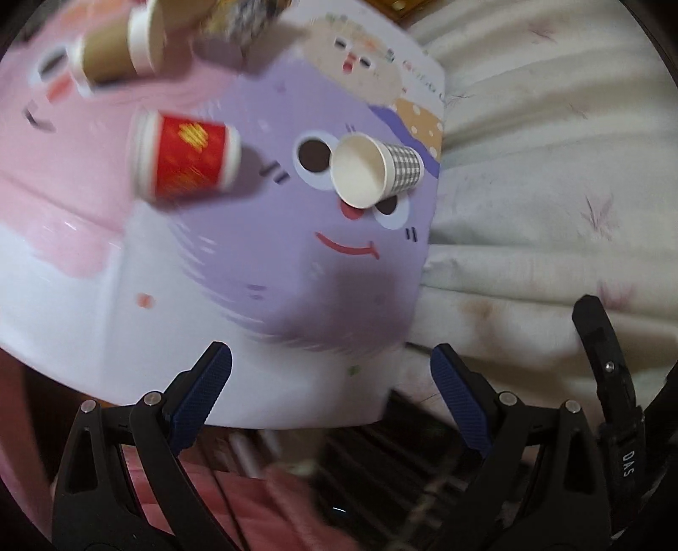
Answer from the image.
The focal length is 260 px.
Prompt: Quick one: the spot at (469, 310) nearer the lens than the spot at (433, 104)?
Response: Yes.

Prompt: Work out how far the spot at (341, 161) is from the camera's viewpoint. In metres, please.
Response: 0.282 m.

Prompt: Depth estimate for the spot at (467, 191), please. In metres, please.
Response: 0.369 m.

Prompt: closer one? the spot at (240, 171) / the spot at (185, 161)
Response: The spot at (185, 161).

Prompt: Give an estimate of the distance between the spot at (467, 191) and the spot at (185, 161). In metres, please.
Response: 0.393 m.

